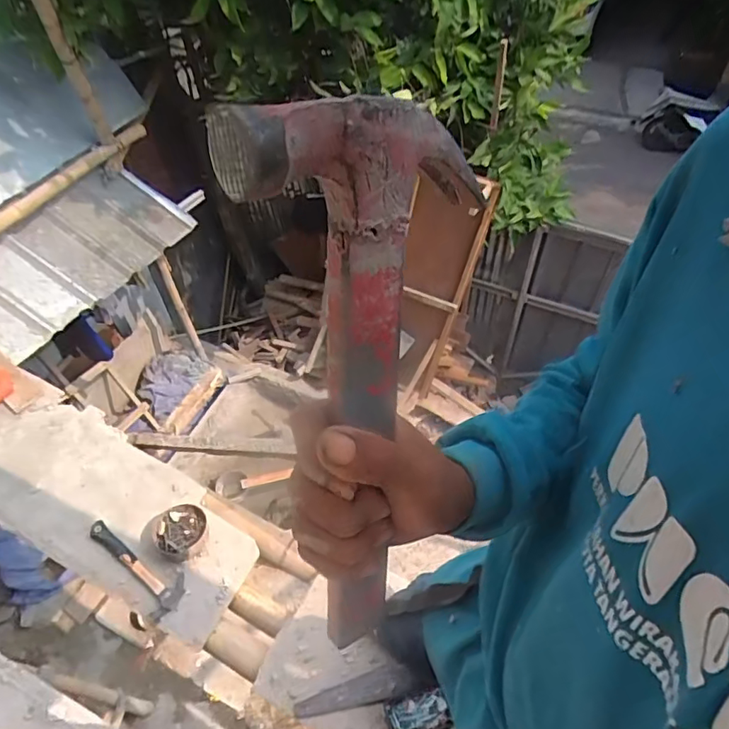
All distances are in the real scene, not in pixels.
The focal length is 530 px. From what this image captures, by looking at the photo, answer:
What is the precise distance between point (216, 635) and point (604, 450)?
1.214 m

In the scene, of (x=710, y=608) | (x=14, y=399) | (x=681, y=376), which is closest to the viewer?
(x=710, y=608)

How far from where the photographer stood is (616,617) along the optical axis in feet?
0.845

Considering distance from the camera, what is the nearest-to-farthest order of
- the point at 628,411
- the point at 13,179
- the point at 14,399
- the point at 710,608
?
1. the point at 710,608
2. the point at 628,411
3. the point at 14,399
4. the point at 13,179

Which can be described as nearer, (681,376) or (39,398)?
(681,376)

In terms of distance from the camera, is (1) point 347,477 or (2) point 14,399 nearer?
(1) point 347,477

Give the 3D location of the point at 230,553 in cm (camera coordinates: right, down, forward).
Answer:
(-34.1, 47.9, 133.9)

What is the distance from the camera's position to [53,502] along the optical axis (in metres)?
1.408

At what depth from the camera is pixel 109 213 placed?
240.1cm

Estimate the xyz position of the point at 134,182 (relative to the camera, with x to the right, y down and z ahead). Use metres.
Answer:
(-1.114, -0.881, 2.556)

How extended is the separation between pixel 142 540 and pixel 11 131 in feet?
6.136

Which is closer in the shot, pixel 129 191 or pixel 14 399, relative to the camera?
pixel 14 399

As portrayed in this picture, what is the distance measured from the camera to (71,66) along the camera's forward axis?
2026 millimetres

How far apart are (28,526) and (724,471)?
1.618 meters

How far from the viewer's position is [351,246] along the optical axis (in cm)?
20.9

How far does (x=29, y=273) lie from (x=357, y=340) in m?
2.461

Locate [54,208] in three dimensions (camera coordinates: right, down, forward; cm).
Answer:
(-134.2, -67.5, 227.7)

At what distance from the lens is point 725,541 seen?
196 millimetres

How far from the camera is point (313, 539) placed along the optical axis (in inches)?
10.03

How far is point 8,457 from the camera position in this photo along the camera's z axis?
1.462m

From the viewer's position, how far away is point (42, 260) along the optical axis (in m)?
2.241

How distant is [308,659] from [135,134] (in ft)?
7.772

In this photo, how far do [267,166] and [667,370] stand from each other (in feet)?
0.688
